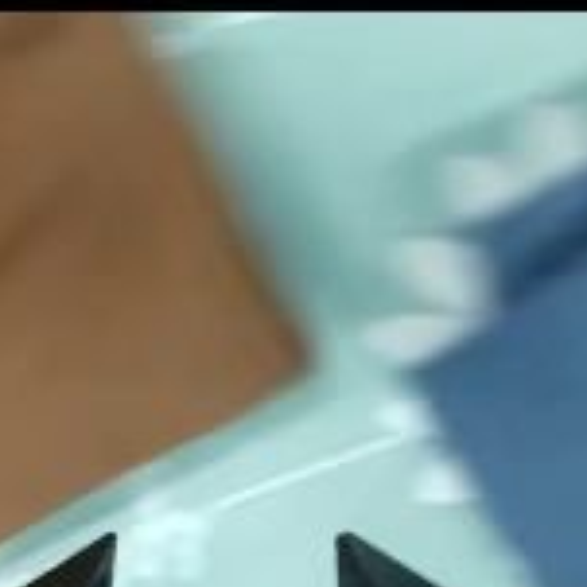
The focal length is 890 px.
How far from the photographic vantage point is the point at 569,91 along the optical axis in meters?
0.207

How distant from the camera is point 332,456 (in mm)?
239

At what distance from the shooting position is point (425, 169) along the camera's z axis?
8.64 inches

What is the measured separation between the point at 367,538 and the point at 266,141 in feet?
0.358

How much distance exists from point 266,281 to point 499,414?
68 millimetres

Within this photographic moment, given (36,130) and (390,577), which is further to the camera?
(36,130)

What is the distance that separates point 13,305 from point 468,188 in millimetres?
137

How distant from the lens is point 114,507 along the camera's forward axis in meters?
0.265

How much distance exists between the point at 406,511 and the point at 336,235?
0.247 ft

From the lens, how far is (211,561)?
0.258 m

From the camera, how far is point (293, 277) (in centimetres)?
23.5

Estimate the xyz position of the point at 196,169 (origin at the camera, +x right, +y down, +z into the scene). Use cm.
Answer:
(-2.6, -3.3, 23.9)

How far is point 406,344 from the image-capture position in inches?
8.97

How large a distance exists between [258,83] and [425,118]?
0.043 metres

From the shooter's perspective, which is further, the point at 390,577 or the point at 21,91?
the point at 21,91

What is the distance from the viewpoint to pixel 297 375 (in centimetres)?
23.9

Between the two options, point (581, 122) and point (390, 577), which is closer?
point (390, 577)

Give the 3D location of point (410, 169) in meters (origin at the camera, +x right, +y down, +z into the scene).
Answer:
(0.028, -0.029, 0.221)

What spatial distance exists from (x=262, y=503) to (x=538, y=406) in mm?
80

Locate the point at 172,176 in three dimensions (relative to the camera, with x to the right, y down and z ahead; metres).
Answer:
(-0.032, -0.031, 0.241)

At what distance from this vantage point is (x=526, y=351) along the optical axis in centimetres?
21.8
